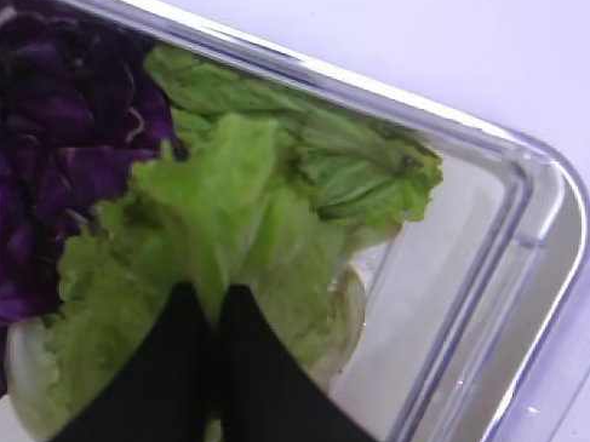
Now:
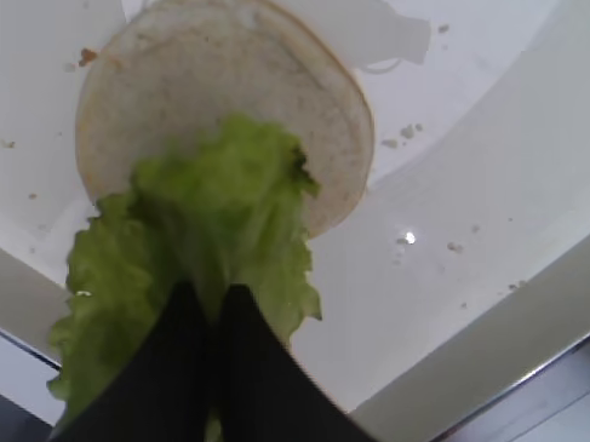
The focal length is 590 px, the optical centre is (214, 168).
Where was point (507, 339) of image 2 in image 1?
out of view
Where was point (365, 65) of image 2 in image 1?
out of view
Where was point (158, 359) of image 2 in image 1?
on the gripper
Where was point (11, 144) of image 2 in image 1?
out of view
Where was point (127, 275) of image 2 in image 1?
moved
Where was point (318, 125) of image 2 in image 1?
out of view
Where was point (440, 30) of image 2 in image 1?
out of view
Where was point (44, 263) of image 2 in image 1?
out of view
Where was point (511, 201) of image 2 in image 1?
out of view
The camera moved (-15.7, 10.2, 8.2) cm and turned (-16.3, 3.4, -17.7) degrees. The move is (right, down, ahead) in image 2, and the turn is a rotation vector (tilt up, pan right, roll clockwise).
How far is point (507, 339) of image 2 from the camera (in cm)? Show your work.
In image 1: out of view, so can't triangulate
Depth ≈ 20.0 cm
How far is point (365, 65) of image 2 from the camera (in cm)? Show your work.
In image 1: out of view, so can't triangulate
Depth ≈ 17.6 cm
